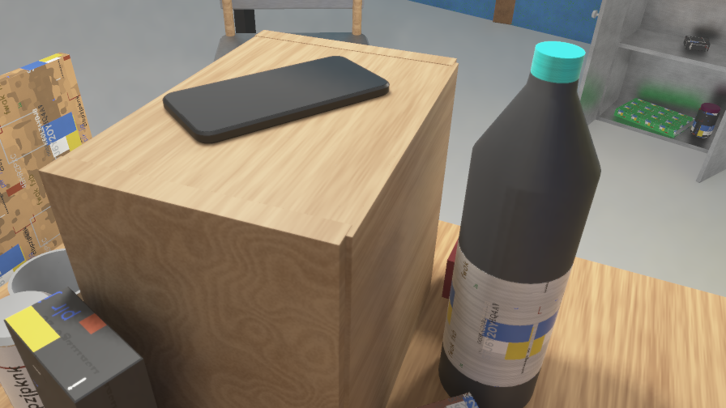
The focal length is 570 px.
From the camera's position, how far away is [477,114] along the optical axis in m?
2.37

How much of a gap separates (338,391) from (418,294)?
0.22m

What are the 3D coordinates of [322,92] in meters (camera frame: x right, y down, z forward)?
(-0.028, -0.078, 0.401)

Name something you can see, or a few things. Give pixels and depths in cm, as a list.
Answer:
- bottle (519, 234): 38.7 cm
- phone (271, 98): 39.1 cm

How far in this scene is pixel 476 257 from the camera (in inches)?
16.54

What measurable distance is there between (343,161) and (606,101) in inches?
90.06

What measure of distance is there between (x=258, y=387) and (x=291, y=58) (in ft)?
0.86

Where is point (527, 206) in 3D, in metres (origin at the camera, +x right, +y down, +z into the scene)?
(0.107, 0.002, 0.374)

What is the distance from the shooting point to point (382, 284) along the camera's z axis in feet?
1.23

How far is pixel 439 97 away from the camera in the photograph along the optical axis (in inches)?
16.80

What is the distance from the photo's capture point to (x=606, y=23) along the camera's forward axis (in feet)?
6.53

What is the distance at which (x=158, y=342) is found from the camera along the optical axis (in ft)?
1.24

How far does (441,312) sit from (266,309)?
0.31 metres

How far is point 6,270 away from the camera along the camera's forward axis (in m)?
0.86

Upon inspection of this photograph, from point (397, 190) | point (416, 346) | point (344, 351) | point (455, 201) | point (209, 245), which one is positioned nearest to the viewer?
point (209, 245)

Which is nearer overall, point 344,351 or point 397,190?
point 344,351

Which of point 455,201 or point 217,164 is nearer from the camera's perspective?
point 217,164

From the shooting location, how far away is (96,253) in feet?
1.14
